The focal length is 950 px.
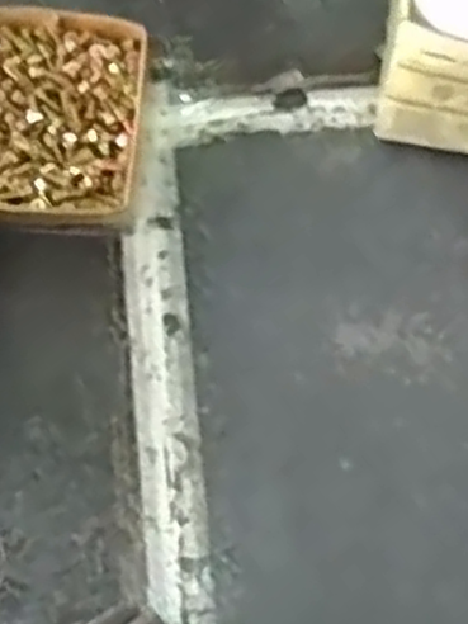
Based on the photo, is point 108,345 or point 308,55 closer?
point 108,345

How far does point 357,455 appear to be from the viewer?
0.57m

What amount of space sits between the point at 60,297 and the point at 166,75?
17.9cm

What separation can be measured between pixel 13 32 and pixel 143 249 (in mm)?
175

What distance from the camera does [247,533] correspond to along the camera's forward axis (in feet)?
1.84

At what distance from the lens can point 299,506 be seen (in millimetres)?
565

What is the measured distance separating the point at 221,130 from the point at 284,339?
15.5 centimetres

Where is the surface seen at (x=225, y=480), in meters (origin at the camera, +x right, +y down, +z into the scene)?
(-0.005, 0.099, 0.573)

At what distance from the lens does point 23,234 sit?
2.044 feet

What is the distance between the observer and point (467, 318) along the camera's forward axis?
60.6 cm

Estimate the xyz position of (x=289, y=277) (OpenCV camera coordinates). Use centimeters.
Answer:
(3.6, -2.3, 61.1)

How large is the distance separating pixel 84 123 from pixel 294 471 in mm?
265

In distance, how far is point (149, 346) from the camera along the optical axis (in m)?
0.60

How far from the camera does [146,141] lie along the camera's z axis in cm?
64.7

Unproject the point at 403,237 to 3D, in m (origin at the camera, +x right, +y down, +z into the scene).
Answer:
(0.112, -0.049, 0.624)

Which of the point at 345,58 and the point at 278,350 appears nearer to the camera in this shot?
the point at 278,350

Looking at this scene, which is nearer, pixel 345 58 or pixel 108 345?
pixel 108 345

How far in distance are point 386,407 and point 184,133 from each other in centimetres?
22.9

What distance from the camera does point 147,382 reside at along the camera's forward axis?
1.943ft

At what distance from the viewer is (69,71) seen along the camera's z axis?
63.4cm

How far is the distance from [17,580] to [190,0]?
413 mm
